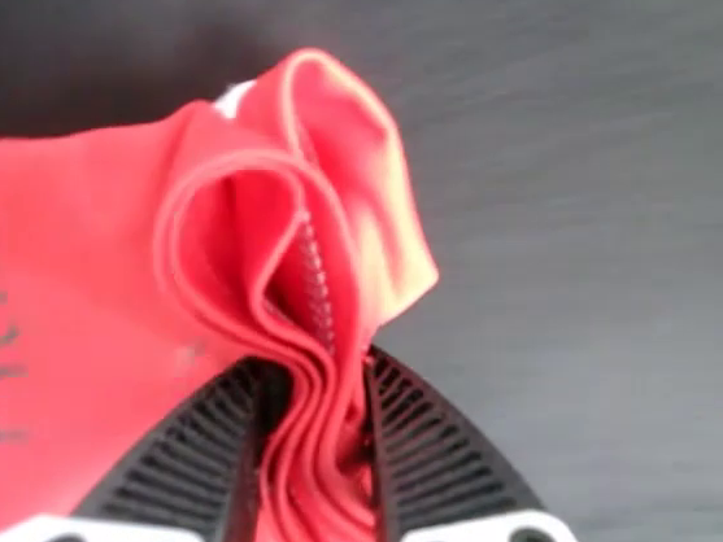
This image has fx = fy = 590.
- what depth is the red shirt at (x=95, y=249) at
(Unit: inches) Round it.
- Looks like 5 in.
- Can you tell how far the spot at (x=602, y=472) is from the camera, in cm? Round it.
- Its depth is about 15 cm.
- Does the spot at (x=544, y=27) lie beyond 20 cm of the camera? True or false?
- False.
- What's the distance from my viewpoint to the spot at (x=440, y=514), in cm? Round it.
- Somewhere near 8 cm.
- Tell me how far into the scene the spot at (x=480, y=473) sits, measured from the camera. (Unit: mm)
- 91 mm or so.
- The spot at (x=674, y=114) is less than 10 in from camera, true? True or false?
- True.
